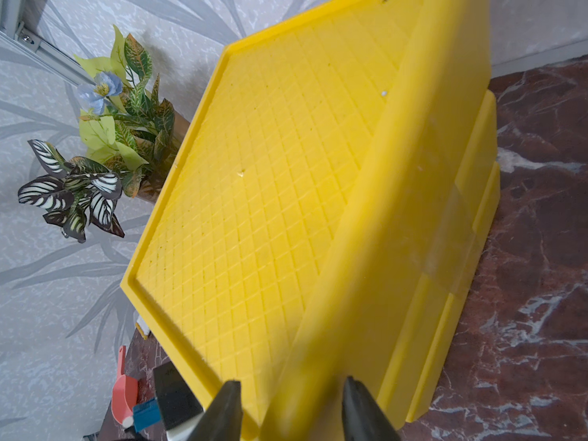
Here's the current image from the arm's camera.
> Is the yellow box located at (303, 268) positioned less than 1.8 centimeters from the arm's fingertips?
no
